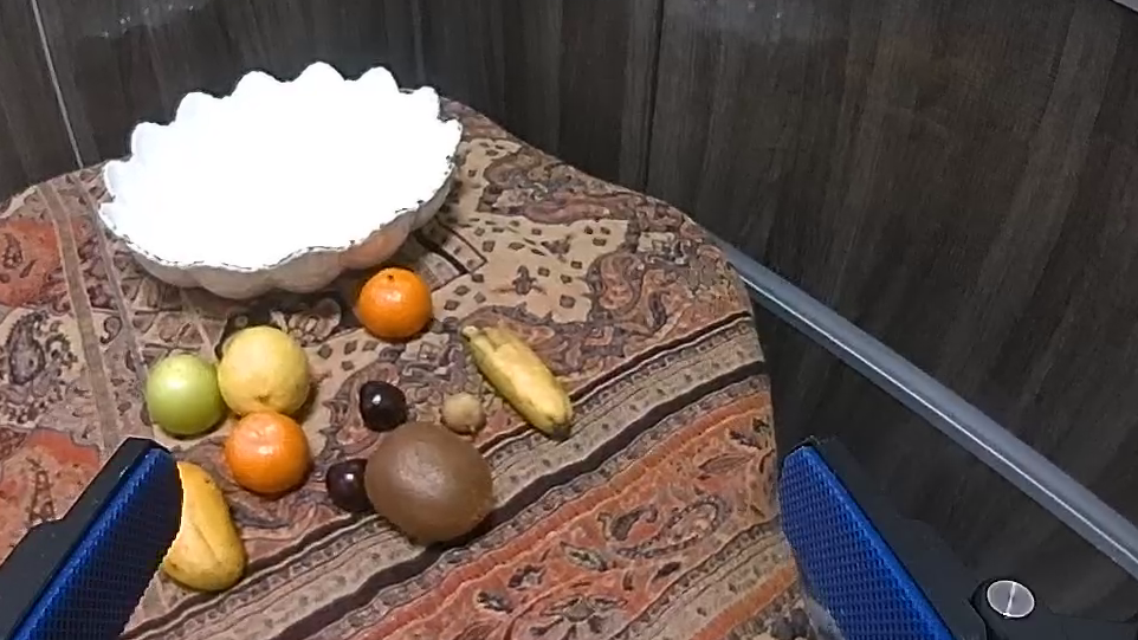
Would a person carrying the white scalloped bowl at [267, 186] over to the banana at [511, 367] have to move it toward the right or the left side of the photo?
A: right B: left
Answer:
A
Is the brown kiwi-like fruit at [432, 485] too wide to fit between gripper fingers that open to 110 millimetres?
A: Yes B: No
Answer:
B
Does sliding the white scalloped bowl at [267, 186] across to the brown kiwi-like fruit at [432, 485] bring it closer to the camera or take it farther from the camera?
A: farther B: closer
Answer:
B
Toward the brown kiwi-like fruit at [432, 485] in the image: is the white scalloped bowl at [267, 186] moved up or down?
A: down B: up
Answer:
A
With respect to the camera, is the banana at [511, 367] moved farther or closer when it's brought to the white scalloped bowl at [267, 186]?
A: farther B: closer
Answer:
A
